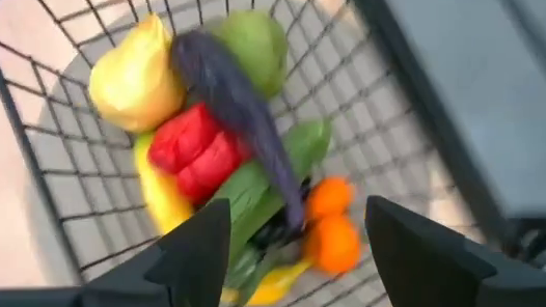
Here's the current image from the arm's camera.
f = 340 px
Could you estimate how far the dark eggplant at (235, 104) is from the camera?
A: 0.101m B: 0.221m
B
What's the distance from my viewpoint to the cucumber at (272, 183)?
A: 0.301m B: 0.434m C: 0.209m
C
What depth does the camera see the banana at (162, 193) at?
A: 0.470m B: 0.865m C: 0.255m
C
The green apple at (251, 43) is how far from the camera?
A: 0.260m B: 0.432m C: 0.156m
A
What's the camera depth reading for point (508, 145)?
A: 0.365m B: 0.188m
A
